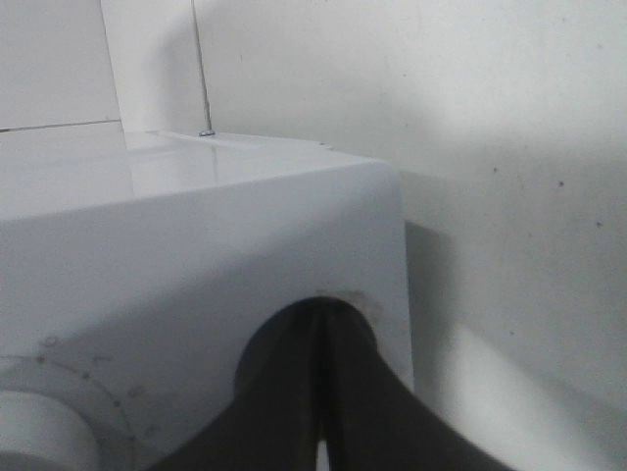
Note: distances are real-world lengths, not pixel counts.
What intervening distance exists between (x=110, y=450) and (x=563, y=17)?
11.1 cm

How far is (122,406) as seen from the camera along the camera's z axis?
0.290 feet

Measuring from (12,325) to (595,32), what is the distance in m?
0.107

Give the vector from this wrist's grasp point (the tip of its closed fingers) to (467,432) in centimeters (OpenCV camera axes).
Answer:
(4.1, 2.6, 1.2)

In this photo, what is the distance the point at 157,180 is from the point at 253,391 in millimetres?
50

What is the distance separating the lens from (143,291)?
87 mm

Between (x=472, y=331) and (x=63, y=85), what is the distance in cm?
74.4

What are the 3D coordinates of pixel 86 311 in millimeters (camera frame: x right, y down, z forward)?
(-39, 16, 84)

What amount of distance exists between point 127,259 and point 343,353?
43 millimetres

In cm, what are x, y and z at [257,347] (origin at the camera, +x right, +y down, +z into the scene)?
(-1.1, 2.6, 9.7)

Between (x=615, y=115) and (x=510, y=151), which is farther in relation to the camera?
(x=510, y=151)

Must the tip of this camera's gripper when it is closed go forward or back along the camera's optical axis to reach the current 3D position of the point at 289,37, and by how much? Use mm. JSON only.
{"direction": "forward", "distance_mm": 74}

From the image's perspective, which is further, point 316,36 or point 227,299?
point 316,36

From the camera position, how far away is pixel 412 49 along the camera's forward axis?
12.6 centimetres

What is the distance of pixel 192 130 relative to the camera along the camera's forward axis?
381mm

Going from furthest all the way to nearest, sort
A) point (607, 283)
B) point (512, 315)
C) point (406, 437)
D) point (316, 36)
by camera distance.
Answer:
point (316, 36)
point (512, 315)
point (607, 283)
point (406, 437)

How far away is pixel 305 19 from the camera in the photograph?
0.587ft

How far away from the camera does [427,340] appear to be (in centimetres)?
14.1

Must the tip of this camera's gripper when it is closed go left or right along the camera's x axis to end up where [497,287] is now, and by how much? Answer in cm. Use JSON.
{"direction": "right", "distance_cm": 4.2}

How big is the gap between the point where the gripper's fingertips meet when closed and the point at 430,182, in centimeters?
5.1

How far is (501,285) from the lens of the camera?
0.111 metres

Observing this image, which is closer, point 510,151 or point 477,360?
point 510,151

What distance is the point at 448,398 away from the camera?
137mm

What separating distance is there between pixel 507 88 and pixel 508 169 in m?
0.016

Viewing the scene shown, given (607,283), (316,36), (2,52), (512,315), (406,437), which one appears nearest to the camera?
(406,437)

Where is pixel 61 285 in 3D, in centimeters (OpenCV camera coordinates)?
(-4.2, 1.1, 8.2)

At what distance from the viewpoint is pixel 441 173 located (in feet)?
0.405
